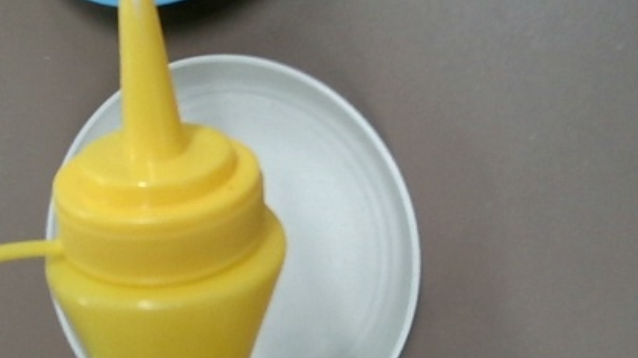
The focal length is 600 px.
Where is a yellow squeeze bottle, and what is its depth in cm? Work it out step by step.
Position in the image: (162, 277)
Edges: (47, 263), (264, 314)
Apparent size = sqrt((264 - 47)^2 + (314 - 263)^2) = 223 px
Real size: about 4.1 cm
Distance from the camera = focal length * real size / apparent size = 600 * 4.1 / 223 = 11.0 cm
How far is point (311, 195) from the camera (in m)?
0.299
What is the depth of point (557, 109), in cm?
26.3
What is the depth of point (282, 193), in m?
0.304
